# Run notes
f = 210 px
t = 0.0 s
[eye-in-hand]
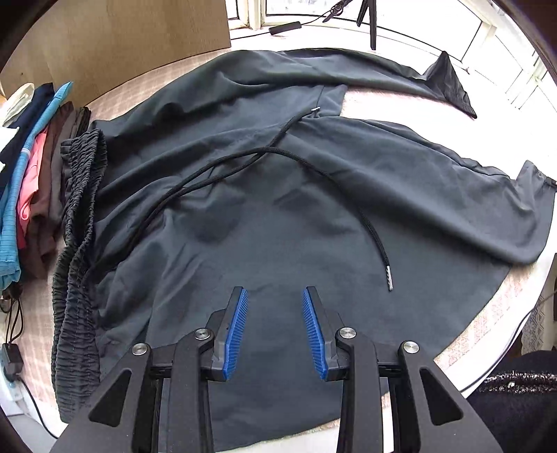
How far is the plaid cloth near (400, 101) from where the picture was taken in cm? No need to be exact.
Roughly 24 cm from the viewpoint.
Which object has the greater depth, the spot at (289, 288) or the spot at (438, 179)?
My answer is the spot at (438, 179).
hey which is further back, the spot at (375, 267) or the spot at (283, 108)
The spot at (283, 108) is further.
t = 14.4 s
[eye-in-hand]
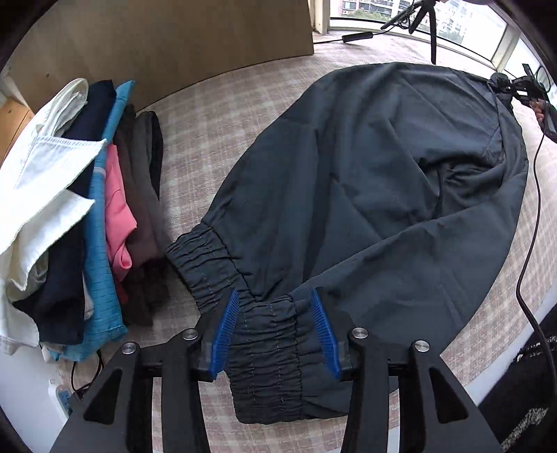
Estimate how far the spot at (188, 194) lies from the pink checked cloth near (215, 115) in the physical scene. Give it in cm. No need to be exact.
It's about 12 cm.
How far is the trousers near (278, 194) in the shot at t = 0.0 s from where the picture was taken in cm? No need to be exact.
Roughly 17 cm.
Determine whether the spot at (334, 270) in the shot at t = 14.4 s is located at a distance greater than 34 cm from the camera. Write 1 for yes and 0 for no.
0
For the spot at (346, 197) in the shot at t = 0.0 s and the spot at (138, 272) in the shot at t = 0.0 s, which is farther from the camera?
The spot at (346, 197) in the shot at t = 0.0 s sits farther back.
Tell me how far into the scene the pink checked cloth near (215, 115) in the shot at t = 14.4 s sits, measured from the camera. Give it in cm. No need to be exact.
Looks like 24 cm.
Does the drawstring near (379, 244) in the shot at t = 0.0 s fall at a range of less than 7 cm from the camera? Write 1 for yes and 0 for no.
0
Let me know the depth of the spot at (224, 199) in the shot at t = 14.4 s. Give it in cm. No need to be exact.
That's 19 cm.
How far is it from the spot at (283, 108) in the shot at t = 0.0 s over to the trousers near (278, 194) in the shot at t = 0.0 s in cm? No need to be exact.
approx 11 cm
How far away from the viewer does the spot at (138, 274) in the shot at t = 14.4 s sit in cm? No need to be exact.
I'd say 15 cm.
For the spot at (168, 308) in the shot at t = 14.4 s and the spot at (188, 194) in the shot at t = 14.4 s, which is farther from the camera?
That's the spot at (188, 194) in the shot at t = 14.4 s.
